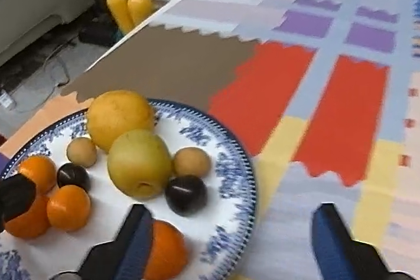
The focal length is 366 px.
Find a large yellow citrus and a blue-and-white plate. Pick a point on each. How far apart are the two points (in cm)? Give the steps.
Large yellow citrus: at (121, 117), depth: about 26.4 cm
Blue-and-white plate: at (236, 162), depth: about 26.7 cm
Gap across the image: about 9.2 cm
Depth gap = 26.7 - 26.4 = 0.3 cm
Total distance = sqrt(gap across the image^2 + depth gap^2) = sqrt(9.2^2 + 0.3^2) = 9.2 cm
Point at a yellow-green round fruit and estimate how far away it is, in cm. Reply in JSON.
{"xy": [139, 162], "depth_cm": 23.5}
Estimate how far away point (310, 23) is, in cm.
45.1
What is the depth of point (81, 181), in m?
0.252
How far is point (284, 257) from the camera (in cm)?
21.9
